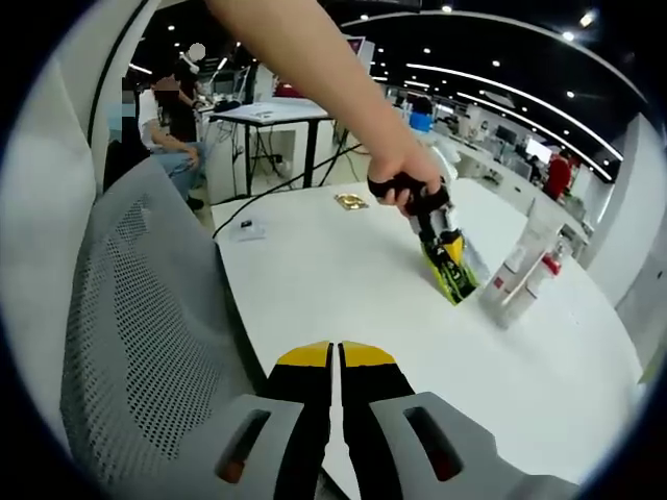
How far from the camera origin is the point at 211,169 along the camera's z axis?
59.09 inches

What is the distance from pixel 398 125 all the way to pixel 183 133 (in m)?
2.247

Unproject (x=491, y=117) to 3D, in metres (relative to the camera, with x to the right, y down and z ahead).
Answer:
(4.002, -3.319, 3.858)

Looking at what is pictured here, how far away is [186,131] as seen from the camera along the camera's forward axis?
5.087 ft

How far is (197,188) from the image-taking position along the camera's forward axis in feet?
6.010

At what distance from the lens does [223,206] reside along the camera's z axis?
41.2 cm

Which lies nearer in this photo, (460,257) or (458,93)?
(460,257)

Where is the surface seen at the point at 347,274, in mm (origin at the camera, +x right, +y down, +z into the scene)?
(18, 41, 322)

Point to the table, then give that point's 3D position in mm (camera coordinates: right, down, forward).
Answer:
(344, 281), at (13, 50, 310)

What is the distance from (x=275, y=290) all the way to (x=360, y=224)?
225 millimetres

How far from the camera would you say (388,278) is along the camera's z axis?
1.074ft

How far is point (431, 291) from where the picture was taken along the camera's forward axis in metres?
0.319

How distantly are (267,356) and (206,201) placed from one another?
1.899 meters

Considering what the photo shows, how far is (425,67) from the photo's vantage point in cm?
372.3

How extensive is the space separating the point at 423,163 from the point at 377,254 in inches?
6.82

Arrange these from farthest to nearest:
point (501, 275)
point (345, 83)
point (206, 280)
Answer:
point (501, 275) > point (206, 280) > point (345, 83)

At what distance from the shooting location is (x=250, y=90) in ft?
3.369

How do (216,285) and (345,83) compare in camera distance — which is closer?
(345,83)
